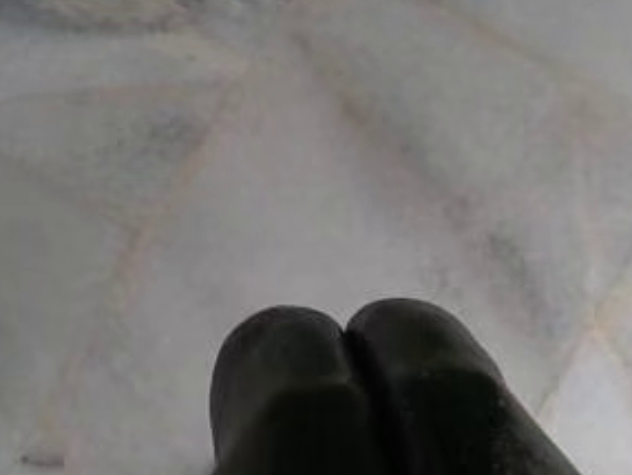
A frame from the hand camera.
**From where the camera is, is the spot at pixel (323, 153) the more distant one compared to the spot at pixel (272, 317)? Answer yes or no.**
yes

**How far away does the spot at pixel (228, 82) sit from the point where this was shot? I need it in metres.**
Looks like 0.663 m.

**How far away does the spot at pixel (462, 217) sit from the point where this was shot? I need it in metres.**
The camera is 0.659 m from the spot at pixel (462, 217).

**Based on this photo, what's the distance between the spot at pixel (272, 317) and the spot at pixel (323, 153)? I need it in metres.**
roughly 0.570 m

**What's the length of the vector from the spot at pixel (49, 412) to the spot at pixel (319, 32)? I need it in metres.**
Close to 0.340 m.

**Is the spot at pixel (43, 45) in excess of 0.3 m from the lens? Answer yes or no.**
yes

**Has the spot at pixel (49, 412) got more than 0.4 m of space between it and the camera? Answer yes or no.**
yes

**How far does the spot at pixel (319, 32) lie from the point of view of this shot? I need it in metres.**
Around 0.670 m.

